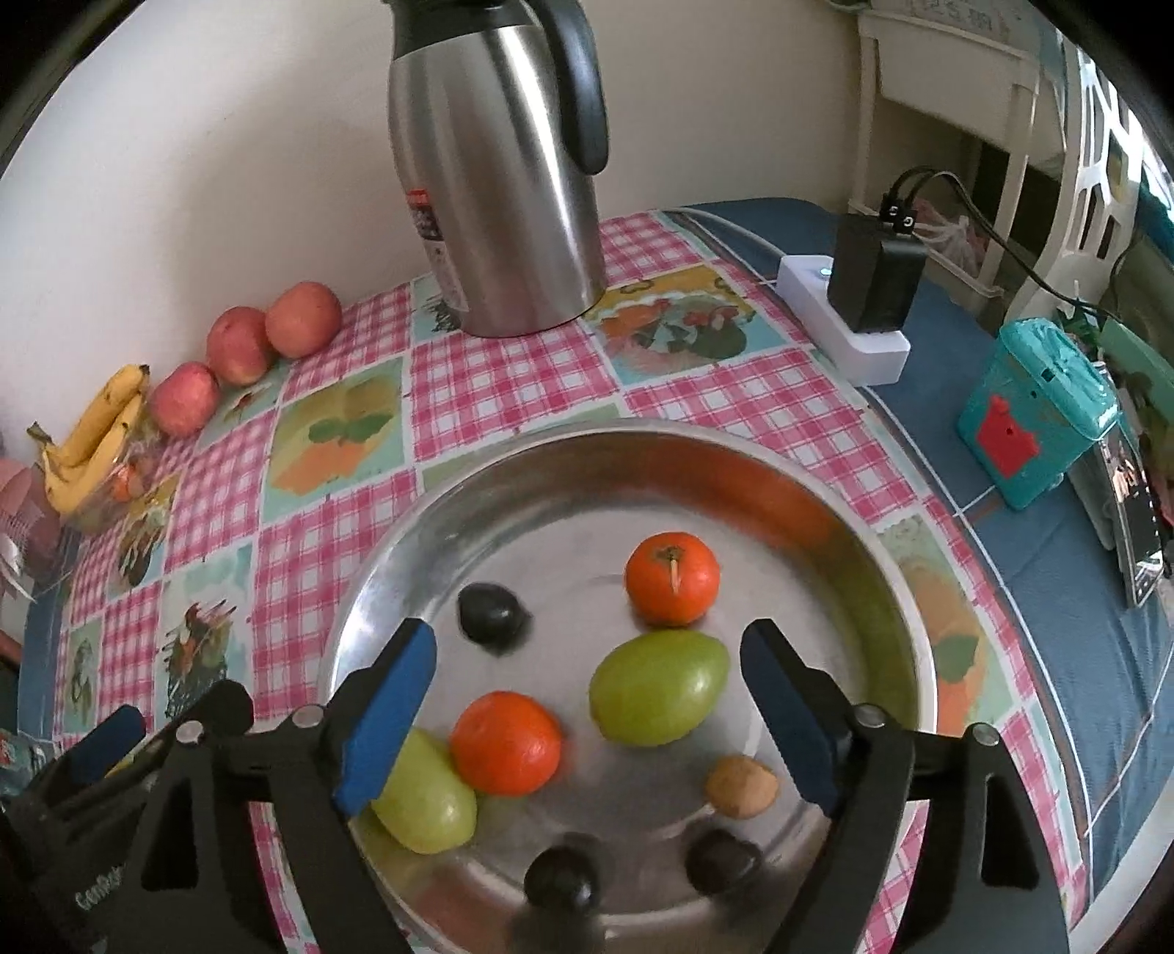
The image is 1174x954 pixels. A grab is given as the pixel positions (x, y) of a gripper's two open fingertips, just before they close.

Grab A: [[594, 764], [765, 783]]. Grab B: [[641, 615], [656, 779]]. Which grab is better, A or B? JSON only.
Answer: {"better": "B", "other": "slips"}

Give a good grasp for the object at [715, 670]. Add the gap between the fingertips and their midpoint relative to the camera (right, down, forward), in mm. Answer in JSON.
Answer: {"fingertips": [[568, 679], [747, 704]], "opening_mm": 69, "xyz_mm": [27, 71, 157]}

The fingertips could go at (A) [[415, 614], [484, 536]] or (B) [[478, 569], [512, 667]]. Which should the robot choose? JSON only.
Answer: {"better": "B", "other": "misses"}

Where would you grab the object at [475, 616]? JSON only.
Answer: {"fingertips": [[455, 660], [533, 578]]}

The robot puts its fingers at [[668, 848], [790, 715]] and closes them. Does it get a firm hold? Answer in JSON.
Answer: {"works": true}

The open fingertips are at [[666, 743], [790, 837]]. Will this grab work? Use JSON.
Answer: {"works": false, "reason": "blocked"}

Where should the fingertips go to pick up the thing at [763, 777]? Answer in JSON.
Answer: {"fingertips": [[707, 840], [762, 733]]}

